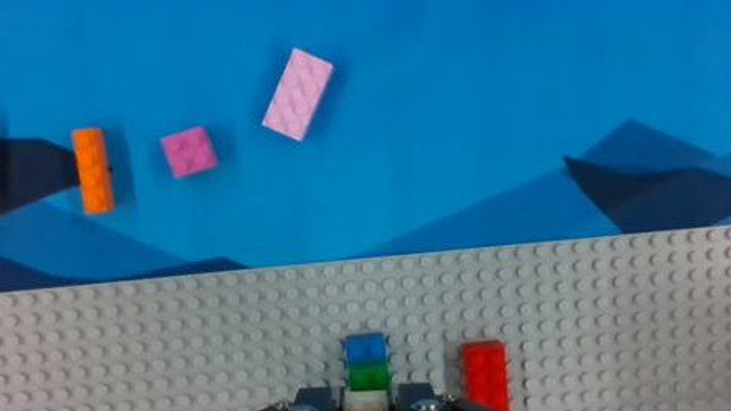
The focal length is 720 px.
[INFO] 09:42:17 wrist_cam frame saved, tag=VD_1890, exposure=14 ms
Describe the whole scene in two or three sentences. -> Several colourful toy building bricks are spread over a blue patterned surface and a grey studded baseplate. An orange brick and two pink ones lie on the blue area, while blue, green and red bricks are on or above the baseplate. Parts of a dark gripper show at the bottom edge.
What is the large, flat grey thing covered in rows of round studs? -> A toy brick baseplate
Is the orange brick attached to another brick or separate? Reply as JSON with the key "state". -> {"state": "separate"}
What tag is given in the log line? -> VD_1890
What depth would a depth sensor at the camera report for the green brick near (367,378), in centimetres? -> 28.7 cm from the camera.
